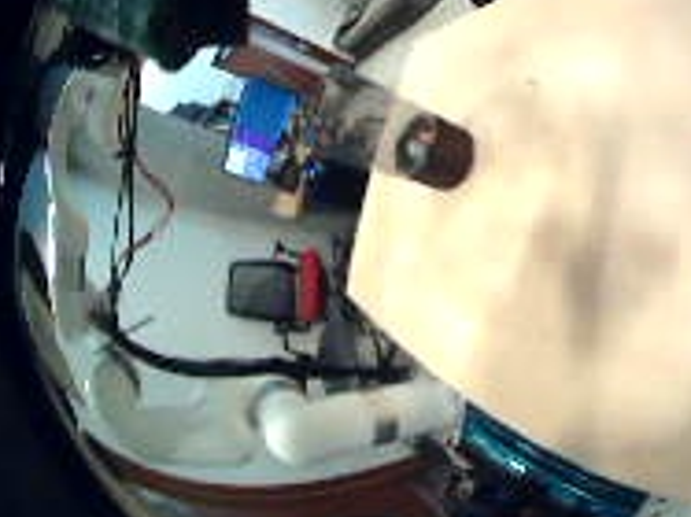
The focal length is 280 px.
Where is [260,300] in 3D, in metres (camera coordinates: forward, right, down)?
(2.226, -0.632, 0.317)

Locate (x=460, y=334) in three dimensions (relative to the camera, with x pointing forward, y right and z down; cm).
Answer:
(40.7, 16.1, 12.1)

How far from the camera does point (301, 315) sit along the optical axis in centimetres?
216.0

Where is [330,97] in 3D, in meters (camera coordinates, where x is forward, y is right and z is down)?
(0.326, -0.033, -0.189)

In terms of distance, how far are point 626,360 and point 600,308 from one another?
63 mm

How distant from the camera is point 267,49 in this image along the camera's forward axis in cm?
320.0

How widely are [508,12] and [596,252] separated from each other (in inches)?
19.37

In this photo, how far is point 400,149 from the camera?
363 mm

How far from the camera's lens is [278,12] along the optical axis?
3.014 metres

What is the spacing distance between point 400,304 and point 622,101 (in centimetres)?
51.5

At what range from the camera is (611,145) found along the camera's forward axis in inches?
7.13

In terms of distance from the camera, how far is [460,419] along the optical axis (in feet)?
1.485

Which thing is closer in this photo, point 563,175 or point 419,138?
point 563,175

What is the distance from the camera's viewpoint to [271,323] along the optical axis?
221.0 cm

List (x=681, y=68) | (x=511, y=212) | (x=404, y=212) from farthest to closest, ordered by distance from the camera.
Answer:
1. (x=404, y=212)
2. (x=511, y=212)
3. (x=681, y=68)

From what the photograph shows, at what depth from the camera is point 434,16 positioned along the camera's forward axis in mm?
1925

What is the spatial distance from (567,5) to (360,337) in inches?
91.12

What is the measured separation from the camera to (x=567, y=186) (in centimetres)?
23.9

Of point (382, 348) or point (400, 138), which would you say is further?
point (382, 348)

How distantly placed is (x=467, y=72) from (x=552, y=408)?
1.915ft

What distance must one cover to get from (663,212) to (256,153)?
220.3 centimetres

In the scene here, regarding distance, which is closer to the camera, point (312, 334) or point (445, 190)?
point (445, 190)

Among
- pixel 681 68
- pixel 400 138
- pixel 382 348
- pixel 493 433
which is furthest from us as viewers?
pixel 382 348
